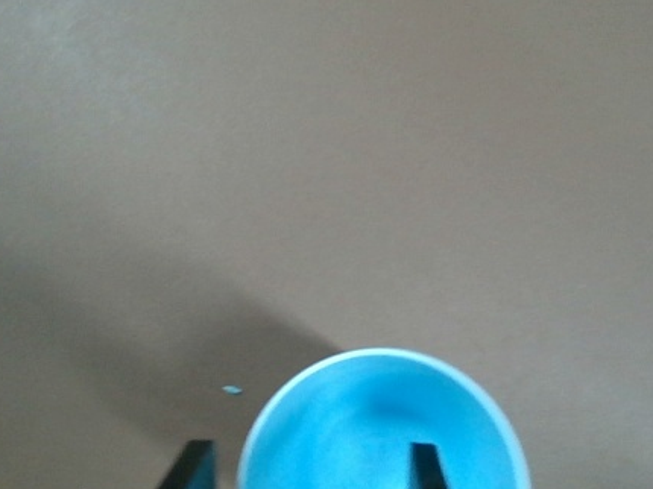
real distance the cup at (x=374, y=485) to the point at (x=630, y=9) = 27 cm
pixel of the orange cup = not in view
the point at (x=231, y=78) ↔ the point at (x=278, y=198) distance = 6 cm
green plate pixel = no green plate visible
